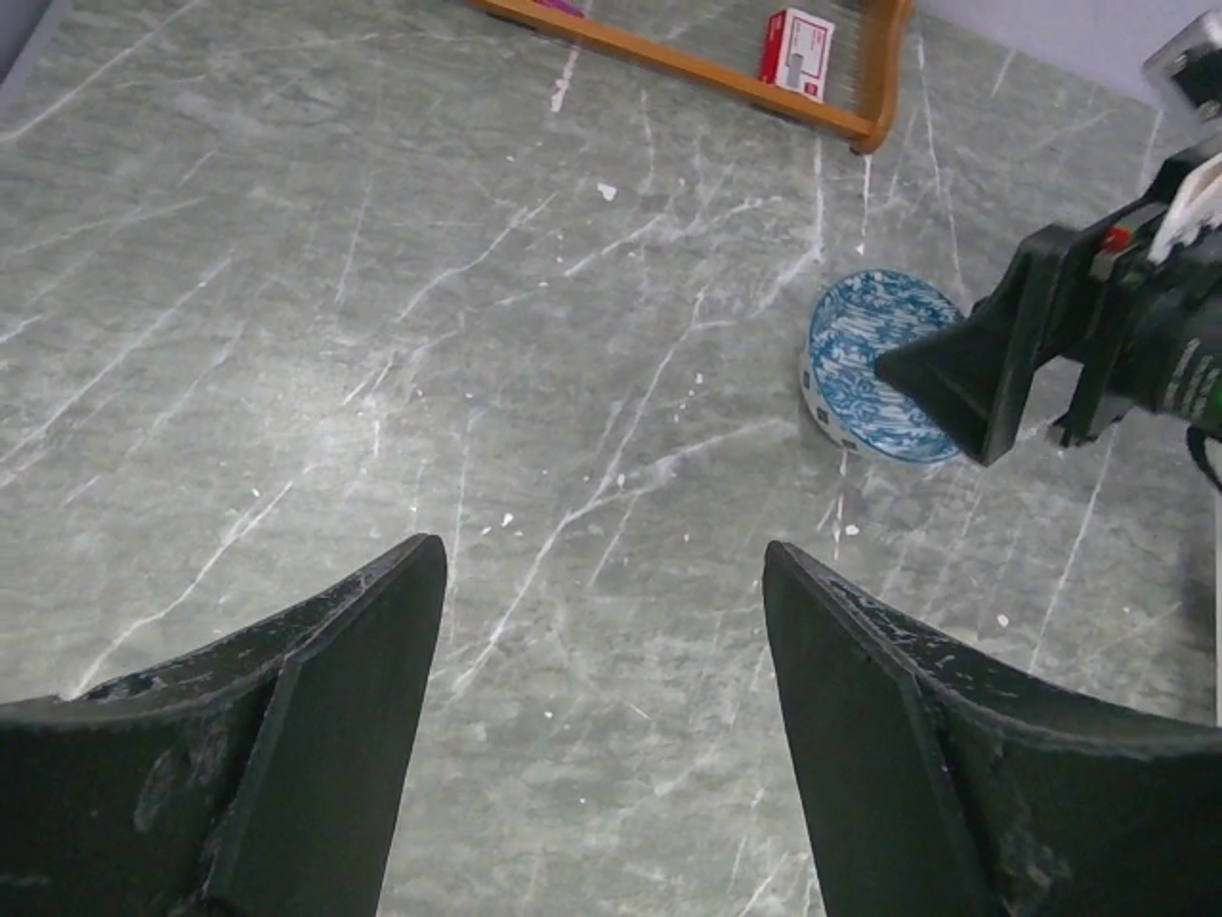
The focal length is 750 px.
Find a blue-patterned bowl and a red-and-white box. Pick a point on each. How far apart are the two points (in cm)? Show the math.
Blue-patterned bowl: pixel (875, 310), depth ~ 45.7 cm
Red-and-white box: pixel (799, 37), depth ~ 51.8 cm
Difference in the image plane ~ 20.6 cm
Depth difference = 51.8 - 45.7 = 6.1 cm
Straight-line distance = sqrt(difference in the image plane**2 + depth difference**2) = sqrt(20.6**2 + 6.1**2) = 21.5 cm
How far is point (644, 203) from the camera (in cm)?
47.7
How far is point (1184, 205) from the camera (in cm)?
25.6
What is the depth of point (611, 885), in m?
0.36
